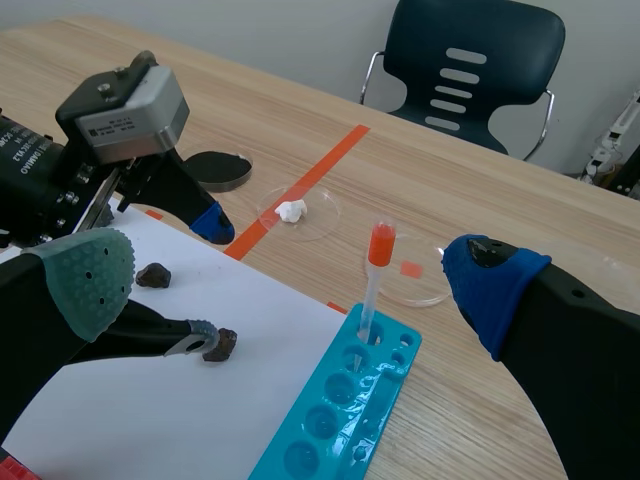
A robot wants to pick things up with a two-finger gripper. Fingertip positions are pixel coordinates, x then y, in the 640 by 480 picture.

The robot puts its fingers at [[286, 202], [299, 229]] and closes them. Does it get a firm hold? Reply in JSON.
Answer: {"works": true}

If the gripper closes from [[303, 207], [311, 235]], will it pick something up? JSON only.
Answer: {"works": false, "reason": "slips"}

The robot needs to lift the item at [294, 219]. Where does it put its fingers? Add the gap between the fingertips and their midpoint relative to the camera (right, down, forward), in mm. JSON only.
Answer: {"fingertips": [[292, 237], [293, 194]], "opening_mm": 70, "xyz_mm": [-36, -25, 428]}

